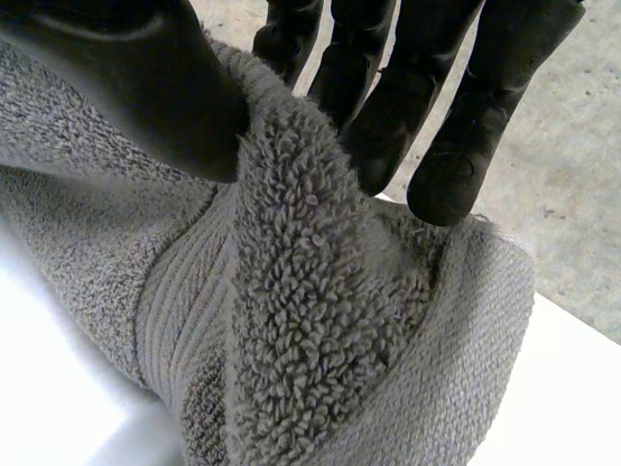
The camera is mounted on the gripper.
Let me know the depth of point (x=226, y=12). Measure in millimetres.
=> Approx. 756 mm.
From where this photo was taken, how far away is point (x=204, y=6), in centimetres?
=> Approx. 77.1 cm.
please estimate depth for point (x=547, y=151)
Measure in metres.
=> Approx. 0.606 m.
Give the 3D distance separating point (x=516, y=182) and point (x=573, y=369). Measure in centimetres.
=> Approx. 27.1 cm.
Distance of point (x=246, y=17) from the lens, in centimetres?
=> Approx. 74.3 cm.
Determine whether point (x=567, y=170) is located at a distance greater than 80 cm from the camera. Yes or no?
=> No.
